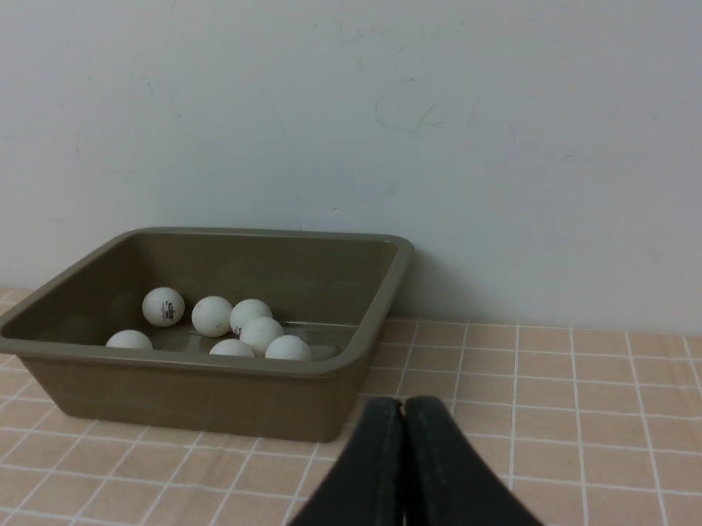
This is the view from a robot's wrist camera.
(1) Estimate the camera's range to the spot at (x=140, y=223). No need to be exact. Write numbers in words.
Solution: Seven hundred thirteen millimetres
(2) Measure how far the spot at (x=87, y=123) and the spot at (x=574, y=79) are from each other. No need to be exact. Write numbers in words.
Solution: Four hundred sixty-two millimetres
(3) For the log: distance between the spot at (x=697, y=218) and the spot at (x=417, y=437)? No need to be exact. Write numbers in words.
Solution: Five hundred twenty-seven millimetres
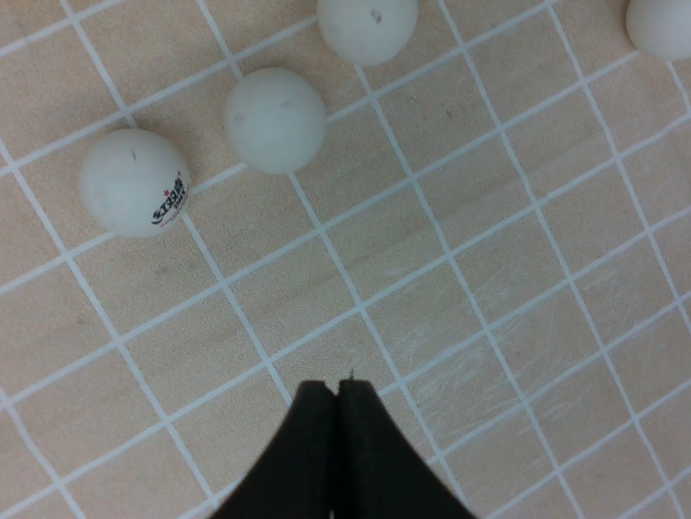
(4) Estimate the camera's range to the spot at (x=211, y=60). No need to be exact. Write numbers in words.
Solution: Two hundred sixty-six millimetres
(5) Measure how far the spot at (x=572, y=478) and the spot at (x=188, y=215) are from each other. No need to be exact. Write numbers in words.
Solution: Two hundred twenty-one millimetres
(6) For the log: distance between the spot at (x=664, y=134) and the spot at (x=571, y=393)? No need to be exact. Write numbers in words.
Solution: One hundred thirty-three millimetres
